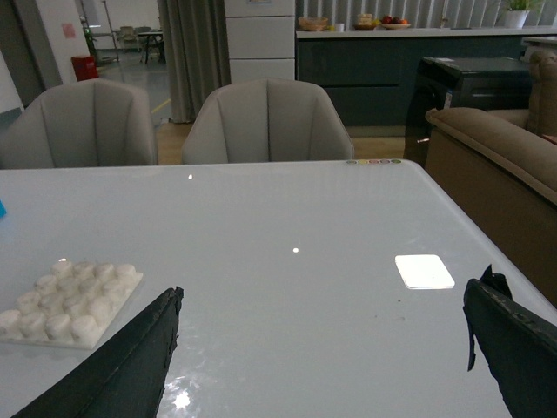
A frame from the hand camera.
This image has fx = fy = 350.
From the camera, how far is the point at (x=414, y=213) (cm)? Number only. 66
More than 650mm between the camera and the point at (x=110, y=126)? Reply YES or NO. YES
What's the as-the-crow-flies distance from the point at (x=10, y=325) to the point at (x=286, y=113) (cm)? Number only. 81
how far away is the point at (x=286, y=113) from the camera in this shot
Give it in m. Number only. 1.00
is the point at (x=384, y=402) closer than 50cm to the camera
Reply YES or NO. YES
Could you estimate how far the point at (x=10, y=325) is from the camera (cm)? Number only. 39
